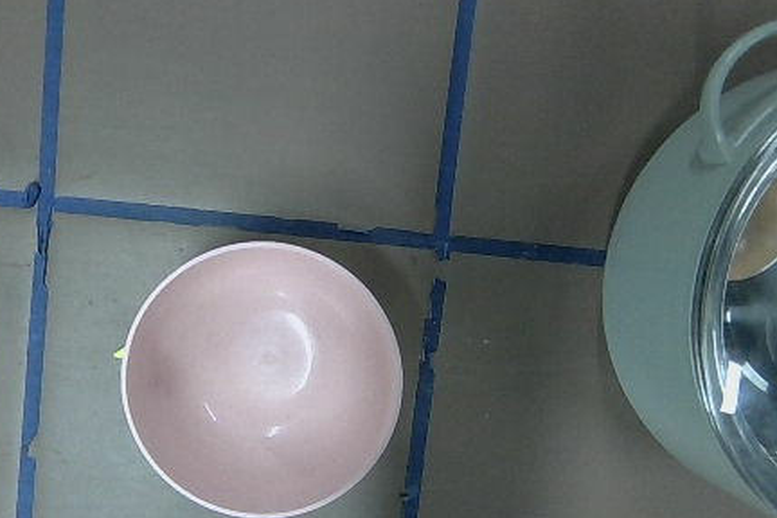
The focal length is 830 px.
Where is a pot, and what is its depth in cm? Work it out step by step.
Location: (707, 238)
Edge pixels: (733, 45), (733, 491)
Apparent span = 491 - 45 = 446 px
True span: about 20.9 cm
Depth = focal length * true span / apparent span = 830 * 20.9 / 446 = 38.9 cm
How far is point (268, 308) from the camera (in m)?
0.491
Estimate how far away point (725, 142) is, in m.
0.376
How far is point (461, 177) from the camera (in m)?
0.491
